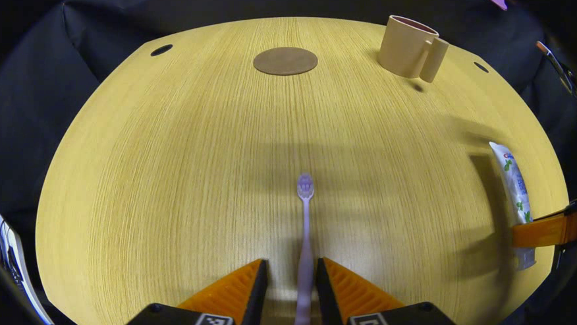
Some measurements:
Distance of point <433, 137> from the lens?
approximately 184 mm
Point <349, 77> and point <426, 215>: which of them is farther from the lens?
point <349, 77>
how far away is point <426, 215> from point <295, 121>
approximately 148 mm
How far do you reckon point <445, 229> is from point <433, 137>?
approximately 110 mm
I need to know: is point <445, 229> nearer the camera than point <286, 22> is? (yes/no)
yes
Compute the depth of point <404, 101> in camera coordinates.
approximately 215 mm
